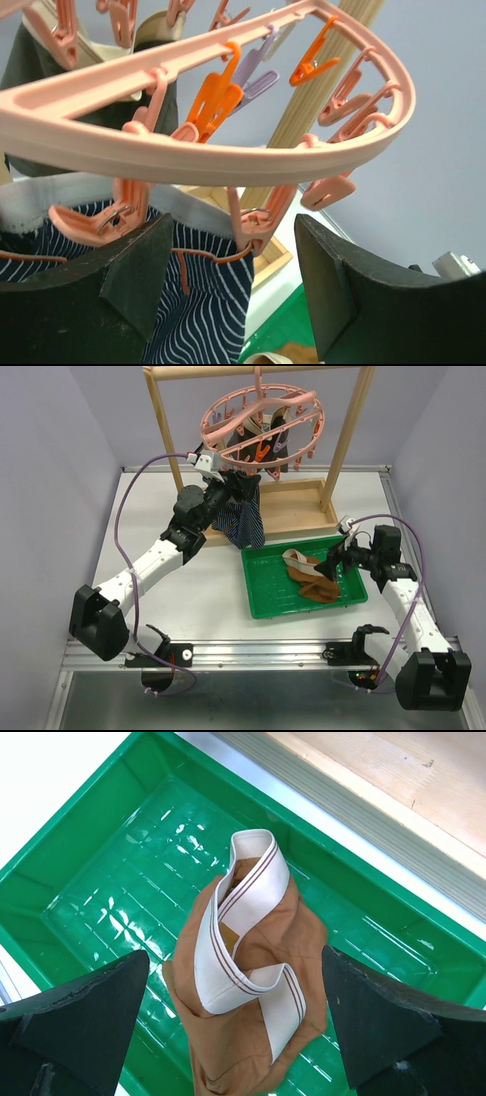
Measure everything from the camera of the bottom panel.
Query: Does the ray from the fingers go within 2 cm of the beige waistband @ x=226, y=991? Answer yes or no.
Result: No.
